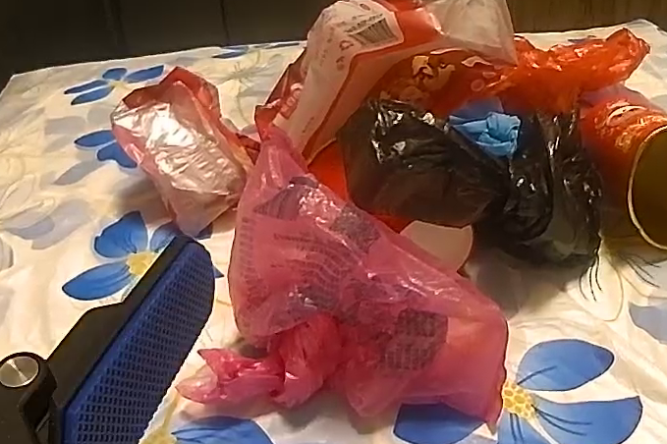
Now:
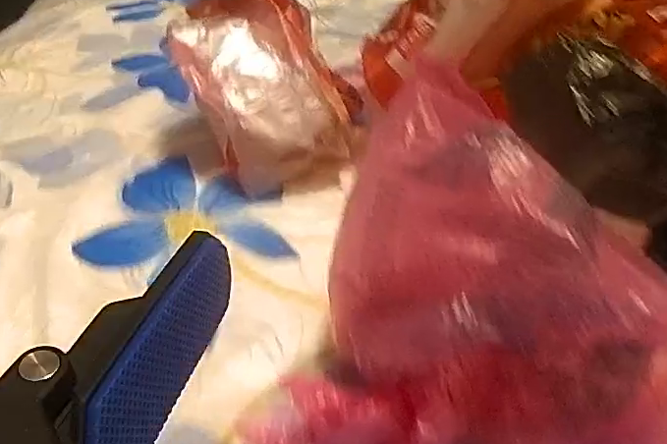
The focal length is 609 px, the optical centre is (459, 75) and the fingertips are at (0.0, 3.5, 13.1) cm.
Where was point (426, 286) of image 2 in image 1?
[273, 283]
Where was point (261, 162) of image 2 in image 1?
[192, 210]
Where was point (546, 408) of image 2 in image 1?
[376, 361]
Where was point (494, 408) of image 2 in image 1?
[341, 363]
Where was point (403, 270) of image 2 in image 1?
[260, 273]
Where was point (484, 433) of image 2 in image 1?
[338, 381]
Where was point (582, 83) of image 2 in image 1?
[379, 135]
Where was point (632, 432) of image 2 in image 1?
[441, 378]
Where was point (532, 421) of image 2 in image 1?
[367, 371]
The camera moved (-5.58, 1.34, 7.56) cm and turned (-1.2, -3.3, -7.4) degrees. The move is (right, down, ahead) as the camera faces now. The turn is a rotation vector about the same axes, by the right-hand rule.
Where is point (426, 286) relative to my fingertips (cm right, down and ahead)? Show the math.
In image 1: (273, 283)
Lens distortion: too large to triangulate
Estimated depth ≈ 13.3 cm
Right of the camera ≈ -0.7 cm
Down from the camera ≈ 4.8 cm
From the fingertips = (right, down, depth) − fingertips = (-0.7, 4.8, 13.3) − (0.0, 3.5, 13.1) = (-0.7, 1.3, 0.2) cm
Between the fingers? maybe
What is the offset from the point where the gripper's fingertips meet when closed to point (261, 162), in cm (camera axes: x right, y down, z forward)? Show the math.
In image 1: (192, 210)
Lens distortion: too large to triangulate
Estimated depth ≈ 24.5 cm
Right of the camera ≈ -8.3 cm
Down from the camera ≈ 3.7 cm
From the fingertips = (right, down, depth) − fingertips = (-8.3, 3.7, 24.5) − (0.0, 3.5, 13.1) = (-8.3, 0.2, 11.4) cm
Between the fingers? no
